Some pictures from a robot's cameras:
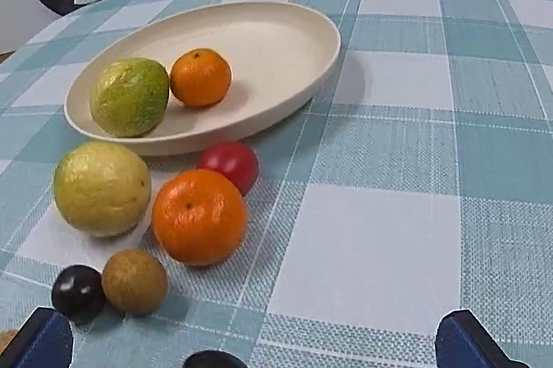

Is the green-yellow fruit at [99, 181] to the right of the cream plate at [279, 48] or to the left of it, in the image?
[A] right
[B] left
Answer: [B] left
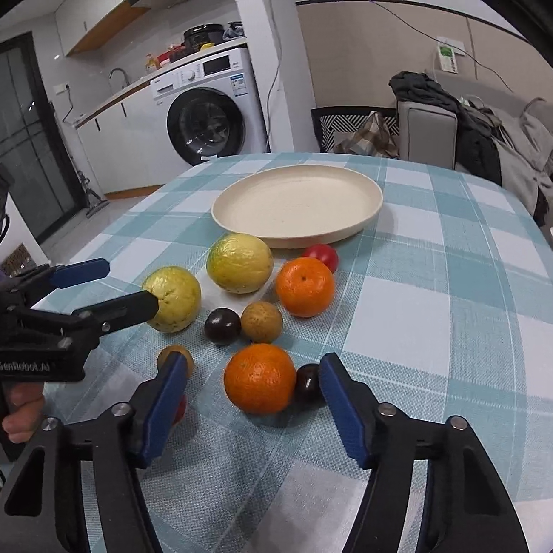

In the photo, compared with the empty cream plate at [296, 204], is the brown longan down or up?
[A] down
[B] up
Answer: [A] down
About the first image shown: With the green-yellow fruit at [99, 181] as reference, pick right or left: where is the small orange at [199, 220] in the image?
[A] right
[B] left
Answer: [A] right
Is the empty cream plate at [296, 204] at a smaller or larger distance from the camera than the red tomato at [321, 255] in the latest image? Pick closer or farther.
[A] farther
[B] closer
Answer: [A] farther
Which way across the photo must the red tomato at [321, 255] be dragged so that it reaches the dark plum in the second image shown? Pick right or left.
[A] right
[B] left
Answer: [B] left
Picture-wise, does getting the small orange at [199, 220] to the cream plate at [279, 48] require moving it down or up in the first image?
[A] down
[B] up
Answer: [B] up
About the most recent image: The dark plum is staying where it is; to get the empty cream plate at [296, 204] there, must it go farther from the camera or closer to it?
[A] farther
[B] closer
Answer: [B] closer
